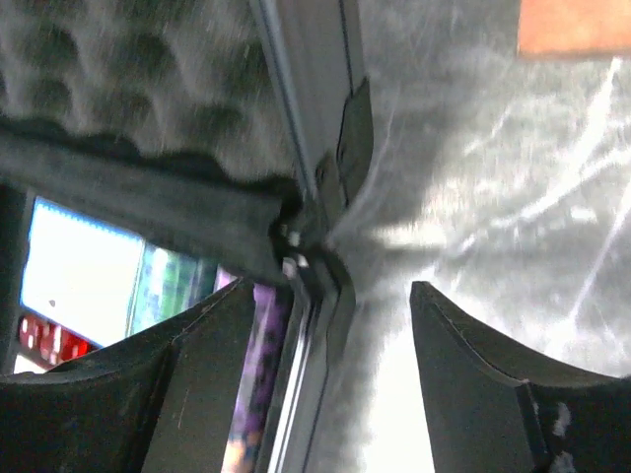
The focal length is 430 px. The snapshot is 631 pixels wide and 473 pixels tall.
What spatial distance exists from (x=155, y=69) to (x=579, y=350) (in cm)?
19.7

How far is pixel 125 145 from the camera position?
0.641 ft

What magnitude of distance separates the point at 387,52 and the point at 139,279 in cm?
15.7

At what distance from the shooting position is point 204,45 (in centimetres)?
14.7

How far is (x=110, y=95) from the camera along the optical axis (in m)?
0.184

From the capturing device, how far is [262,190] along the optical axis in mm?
161

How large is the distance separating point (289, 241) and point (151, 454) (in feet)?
0.294

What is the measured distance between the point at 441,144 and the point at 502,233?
0.045 m

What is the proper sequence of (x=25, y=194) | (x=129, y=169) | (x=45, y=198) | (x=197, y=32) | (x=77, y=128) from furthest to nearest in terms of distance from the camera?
(x=25, y=194)
(x=45, y=198)
(x=77, y=128)
(x=129, y=169)
(x=197, y=32)

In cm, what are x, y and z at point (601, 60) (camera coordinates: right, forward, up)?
(10.5, 14.8, 6.5)

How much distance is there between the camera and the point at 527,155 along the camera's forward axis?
0.535 feet

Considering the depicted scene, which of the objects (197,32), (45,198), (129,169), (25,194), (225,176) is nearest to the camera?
(197,32)

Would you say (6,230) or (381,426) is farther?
(6,230)

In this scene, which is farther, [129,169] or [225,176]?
[129,169]

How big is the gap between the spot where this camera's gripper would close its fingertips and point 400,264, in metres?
0.055

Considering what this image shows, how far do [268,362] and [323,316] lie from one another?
1.22 inches

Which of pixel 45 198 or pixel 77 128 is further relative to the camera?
pixel 45 198

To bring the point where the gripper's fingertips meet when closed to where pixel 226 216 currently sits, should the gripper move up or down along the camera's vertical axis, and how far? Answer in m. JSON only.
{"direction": "up", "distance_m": 0.026}

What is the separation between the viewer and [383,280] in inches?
7.79

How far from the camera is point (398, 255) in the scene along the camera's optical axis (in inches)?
7.60

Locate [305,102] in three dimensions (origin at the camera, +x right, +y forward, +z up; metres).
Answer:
(-0.003, 0.112, 0.035)

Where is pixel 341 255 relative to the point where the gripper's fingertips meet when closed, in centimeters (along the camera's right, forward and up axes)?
(0.8, 5.7, 0.9)

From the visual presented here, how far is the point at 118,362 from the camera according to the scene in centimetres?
8.0

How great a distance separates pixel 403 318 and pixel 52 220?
0.696 feet

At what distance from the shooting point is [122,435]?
6.8 centimetres

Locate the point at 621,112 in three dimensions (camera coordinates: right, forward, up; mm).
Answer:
(112, 147, 45)

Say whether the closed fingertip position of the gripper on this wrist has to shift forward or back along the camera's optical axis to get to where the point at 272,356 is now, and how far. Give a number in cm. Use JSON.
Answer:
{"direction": "forward", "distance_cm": 3.1}
